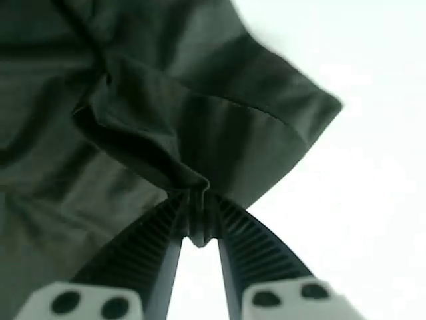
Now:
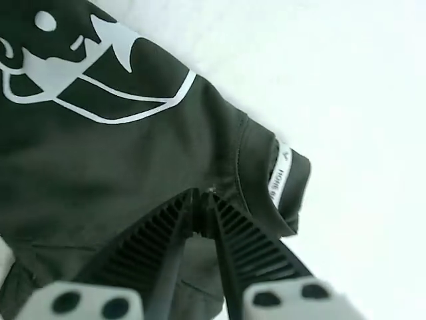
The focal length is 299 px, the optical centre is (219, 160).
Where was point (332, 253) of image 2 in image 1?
hidden
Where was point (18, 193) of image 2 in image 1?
out of view
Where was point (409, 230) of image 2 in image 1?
[317, 245]
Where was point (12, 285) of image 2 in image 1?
out of view
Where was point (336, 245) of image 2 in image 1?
hidden
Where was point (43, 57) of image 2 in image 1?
out of view
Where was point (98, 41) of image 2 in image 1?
out of view
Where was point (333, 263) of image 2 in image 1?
hidden
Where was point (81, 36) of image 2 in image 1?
out of view
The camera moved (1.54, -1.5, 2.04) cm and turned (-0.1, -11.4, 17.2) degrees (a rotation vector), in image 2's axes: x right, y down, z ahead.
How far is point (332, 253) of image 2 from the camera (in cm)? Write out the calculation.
In image 1: hidden, so can't triangulate
Estimated depth ≈ 23.4 cm
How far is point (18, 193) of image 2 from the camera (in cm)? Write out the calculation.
In image 1: out of view, so can't triangulate
Estimated depth ≈ 17.6 cm
